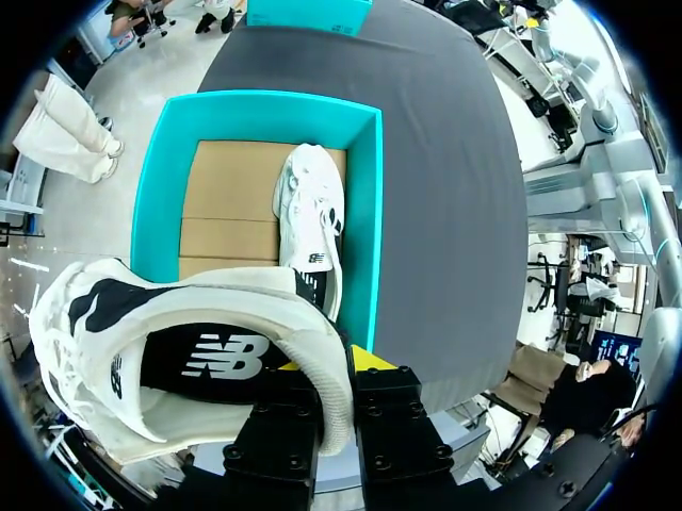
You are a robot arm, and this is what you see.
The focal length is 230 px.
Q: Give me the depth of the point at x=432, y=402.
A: 470 mm
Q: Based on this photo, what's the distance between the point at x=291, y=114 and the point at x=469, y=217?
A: 447 mm
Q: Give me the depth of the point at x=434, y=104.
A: 443 mm
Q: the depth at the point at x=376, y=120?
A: 254 mm
